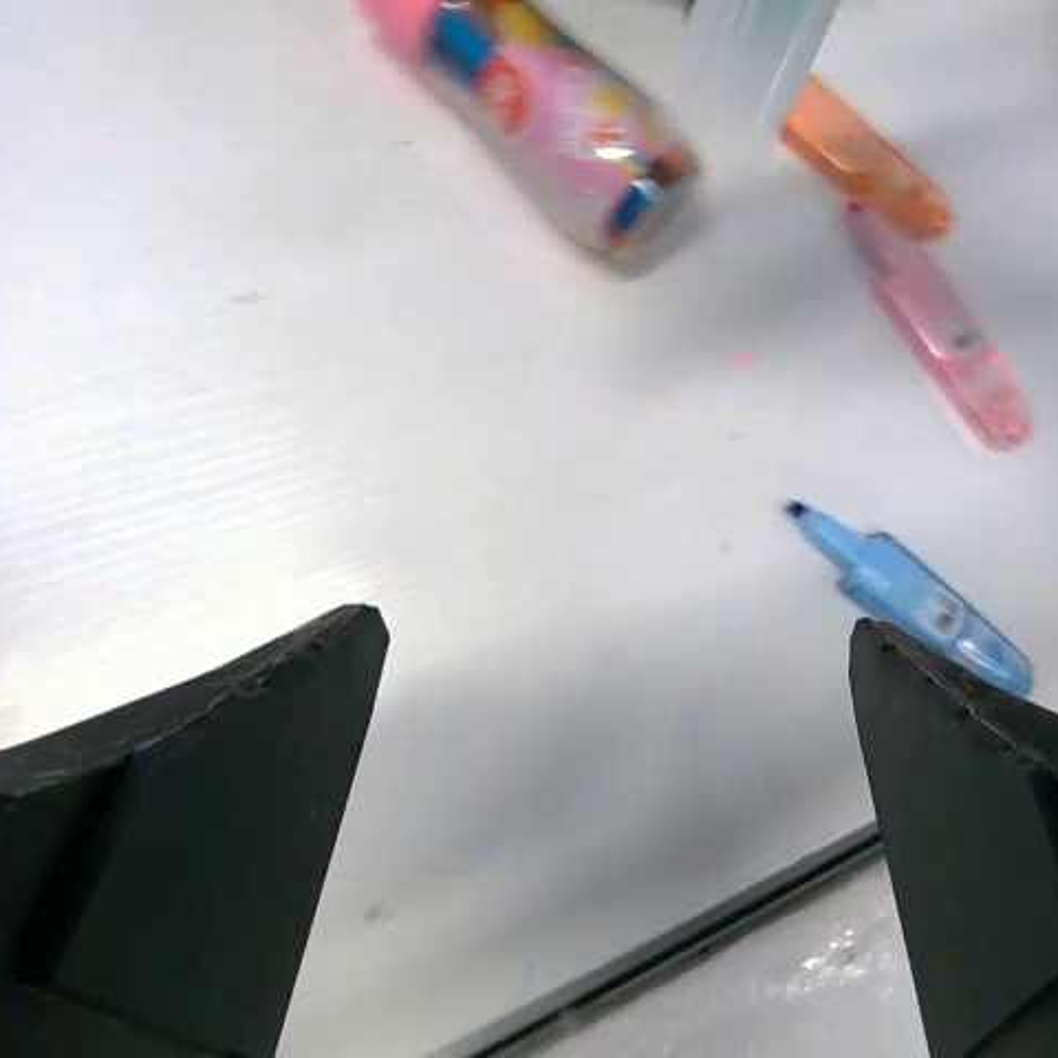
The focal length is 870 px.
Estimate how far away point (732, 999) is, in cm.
28.0
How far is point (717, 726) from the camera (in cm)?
29.5
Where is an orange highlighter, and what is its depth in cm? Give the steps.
Position in the image: (825, 131)
Edge pixels: (797, 106), (942, 235)
Apparent size = sqrt((942 - 797)**2 + (235 - 106)**2) = 194 px
Real size ~ 7.6 cm
Distance from the camera = focal length * real size / apparent size = 870 * 7.6 / 194 = 34.1 cm
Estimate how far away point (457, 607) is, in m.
0.28
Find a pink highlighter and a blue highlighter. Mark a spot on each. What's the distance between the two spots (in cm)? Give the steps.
Pink highlighter: pixel (913, 287), depth ~ 33.5 cm
Blue highlighter: pixel (889, 583), depth ~ 30.8 cm
Difference across the image ~ 11.4 cm
Depth difference = 33.5 - 30.8 = 2.7 cm
Distance = sqrt(difference across the image**2 + depth difference**2) = sqrt(11.4**2 + 2.7**2) = 11.7 cm
